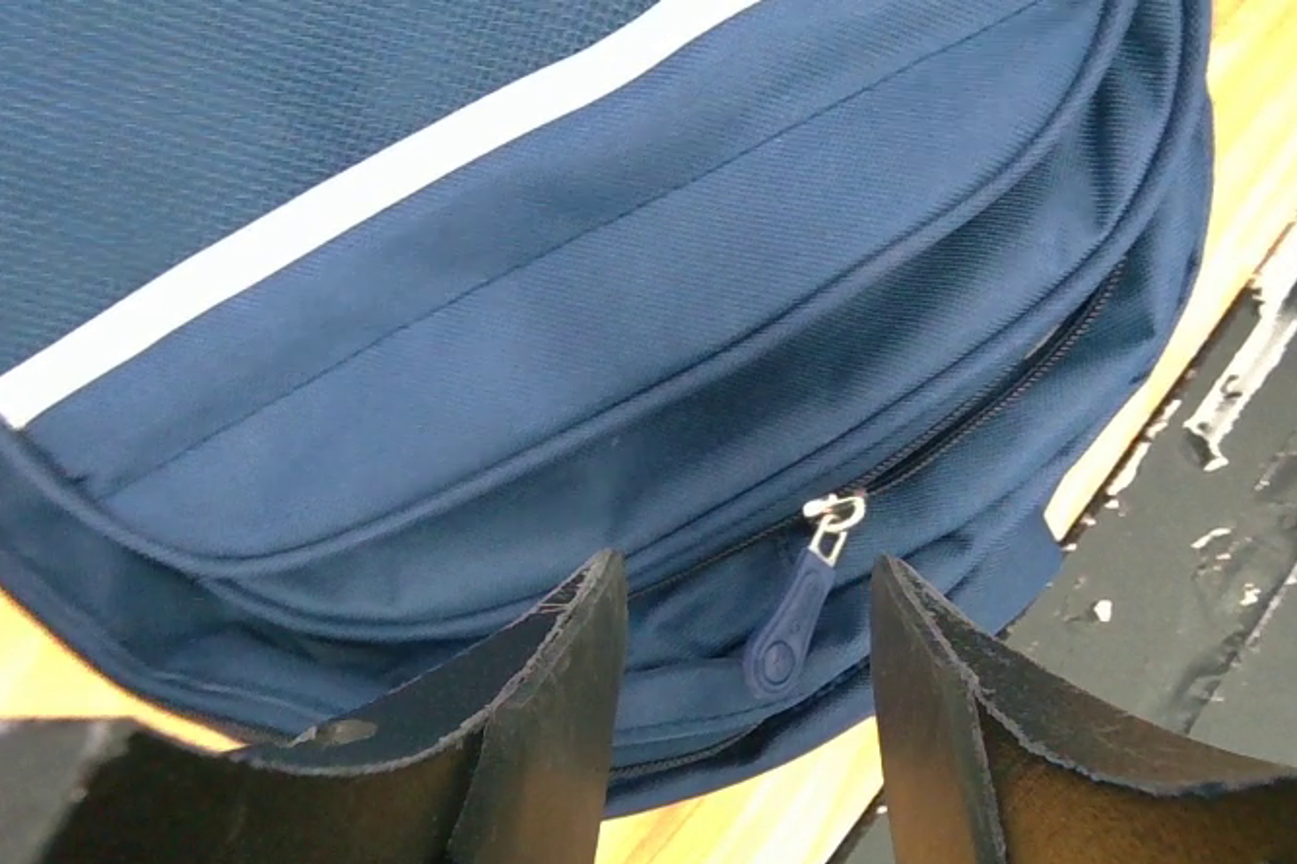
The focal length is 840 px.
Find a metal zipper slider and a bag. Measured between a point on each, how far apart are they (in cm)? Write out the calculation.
Metal zipper slider: pixel (777, 649), depth ~ 17.2 cm
Bag: pixel (439, 296), depth ~ 15.2 cm
Offset in the image plane ~ 9.2 cm
Depth offset = 17.2 - 15.2 = 2.0 cm
Distance = sqrt(offset in the image plane**2 + depth offset**2) = sqrt(9.2**2 + 2.0**2) = 9.4 cm
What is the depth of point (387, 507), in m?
0.155
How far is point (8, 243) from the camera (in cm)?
14.1
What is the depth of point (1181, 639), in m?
0.255
